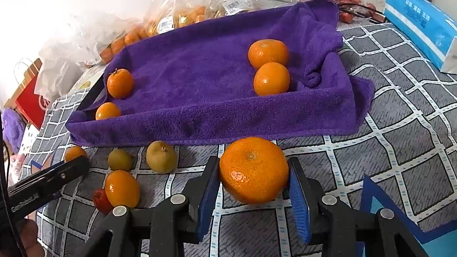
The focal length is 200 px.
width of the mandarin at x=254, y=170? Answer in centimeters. Roughly 3.7 cm.
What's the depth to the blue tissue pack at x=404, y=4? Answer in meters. It's about 0.193 m away.
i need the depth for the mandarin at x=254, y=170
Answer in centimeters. Maybe 9.8 cm.
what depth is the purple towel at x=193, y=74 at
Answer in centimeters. 23.9 cm or so.
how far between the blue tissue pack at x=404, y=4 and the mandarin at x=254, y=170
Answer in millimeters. Somewhere around 300 mm.
